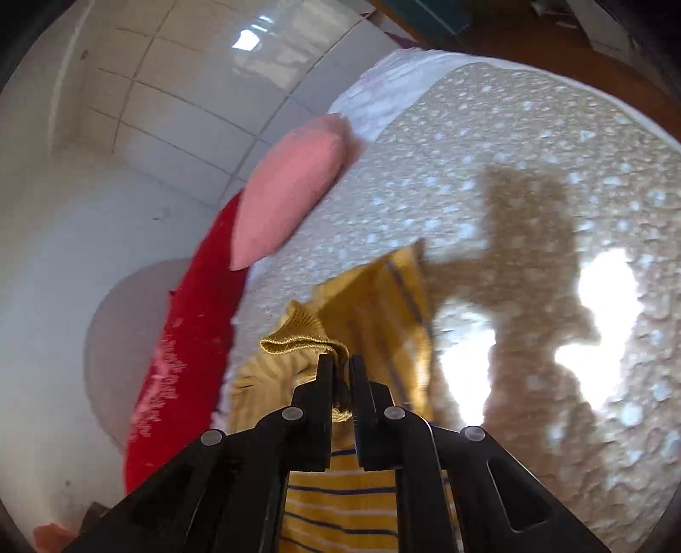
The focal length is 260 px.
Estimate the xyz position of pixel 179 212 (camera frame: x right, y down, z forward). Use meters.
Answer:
(-1.390, -0.720, 1.953)

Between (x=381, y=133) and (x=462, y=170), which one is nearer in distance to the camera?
(x=462, y=170)

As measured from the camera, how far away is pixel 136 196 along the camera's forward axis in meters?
1.675

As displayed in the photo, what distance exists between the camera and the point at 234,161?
190.0 cm

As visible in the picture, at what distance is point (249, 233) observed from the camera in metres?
0.588

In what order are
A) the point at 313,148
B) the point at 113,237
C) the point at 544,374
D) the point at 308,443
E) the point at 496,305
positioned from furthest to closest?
the point at 113,237
the point at 313,148
the point at 496,305
the point at 544,374
the point at 308,443

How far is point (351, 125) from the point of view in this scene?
65.0 cm

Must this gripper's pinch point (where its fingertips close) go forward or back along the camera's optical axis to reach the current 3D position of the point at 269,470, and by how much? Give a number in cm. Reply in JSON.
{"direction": "back", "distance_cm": 7.6}

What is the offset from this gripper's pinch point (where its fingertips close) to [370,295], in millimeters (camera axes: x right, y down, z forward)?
(33, -34, 123)

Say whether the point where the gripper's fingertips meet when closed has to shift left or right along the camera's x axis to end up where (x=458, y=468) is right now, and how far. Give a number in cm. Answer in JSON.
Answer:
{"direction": "right", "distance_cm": 3.3}

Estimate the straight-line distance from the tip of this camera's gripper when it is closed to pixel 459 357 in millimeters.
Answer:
113

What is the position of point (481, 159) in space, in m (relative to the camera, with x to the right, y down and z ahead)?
(0.160, -0.147, 0.227)

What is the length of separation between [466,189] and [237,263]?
554mm

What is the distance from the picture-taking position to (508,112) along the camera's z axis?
8.04 inches

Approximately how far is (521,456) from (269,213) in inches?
22.89

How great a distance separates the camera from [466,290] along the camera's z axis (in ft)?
0.666

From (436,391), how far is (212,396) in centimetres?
63.7

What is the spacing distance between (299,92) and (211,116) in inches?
28.38

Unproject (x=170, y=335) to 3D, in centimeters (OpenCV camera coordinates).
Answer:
(-47.8, 12.2, 64.1)

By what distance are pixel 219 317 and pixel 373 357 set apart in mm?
618

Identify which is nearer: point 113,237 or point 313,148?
point 313,148

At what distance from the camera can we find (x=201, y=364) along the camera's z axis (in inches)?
24.34

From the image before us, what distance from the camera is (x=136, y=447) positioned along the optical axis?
0.453m

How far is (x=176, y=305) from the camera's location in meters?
0.717

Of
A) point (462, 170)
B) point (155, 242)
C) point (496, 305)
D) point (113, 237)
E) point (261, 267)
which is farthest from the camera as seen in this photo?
point (155, 242)

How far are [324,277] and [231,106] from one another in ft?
6.382

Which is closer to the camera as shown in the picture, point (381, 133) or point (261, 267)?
point (381, 133)
